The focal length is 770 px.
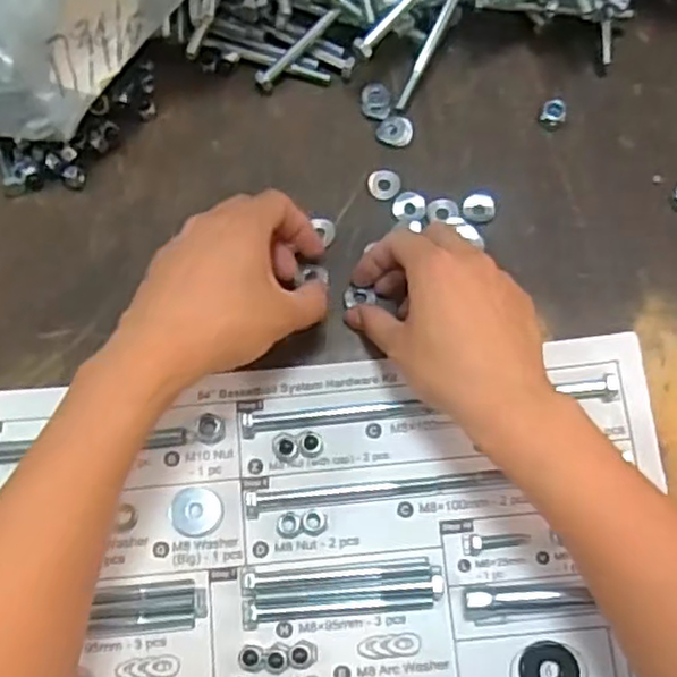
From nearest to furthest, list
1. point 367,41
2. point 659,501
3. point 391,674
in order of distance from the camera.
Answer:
1. point 659,501
2. point 391,674
3. point 367,41

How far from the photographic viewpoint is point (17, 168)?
1.649 ft

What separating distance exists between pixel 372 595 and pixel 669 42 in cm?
40.8

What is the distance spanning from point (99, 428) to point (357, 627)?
0.579 feet

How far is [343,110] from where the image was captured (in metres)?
0.519

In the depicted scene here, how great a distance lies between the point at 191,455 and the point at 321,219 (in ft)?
0.534

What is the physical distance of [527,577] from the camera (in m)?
0.409

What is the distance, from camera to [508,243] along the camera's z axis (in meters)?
0.484

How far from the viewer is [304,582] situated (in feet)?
1.359

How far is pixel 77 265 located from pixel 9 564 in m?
0.233

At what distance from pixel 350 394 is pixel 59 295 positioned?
19.1cm

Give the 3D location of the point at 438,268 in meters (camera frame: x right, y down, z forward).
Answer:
(0.051, -0.035, 0.400)

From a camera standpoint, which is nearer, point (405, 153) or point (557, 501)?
point (557, 501)

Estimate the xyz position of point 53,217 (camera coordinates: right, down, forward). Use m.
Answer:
(-0.179, -0.075, 0.498)

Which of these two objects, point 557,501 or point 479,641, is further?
point 479,641

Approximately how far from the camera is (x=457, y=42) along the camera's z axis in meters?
0.535

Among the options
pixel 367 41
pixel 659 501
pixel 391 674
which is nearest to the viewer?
pixel 659 501

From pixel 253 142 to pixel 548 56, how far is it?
8.06 inches

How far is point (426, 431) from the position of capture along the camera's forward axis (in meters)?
0.440

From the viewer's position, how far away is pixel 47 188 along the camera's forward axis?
50.3cm

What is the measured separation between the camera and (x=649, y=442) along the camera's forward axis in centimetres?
42.4

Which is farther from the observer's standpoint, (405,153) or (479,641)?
(405,153)

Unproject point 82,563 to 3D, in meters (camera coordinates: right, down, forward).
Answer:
(-0.111, 0.097, 0.328)
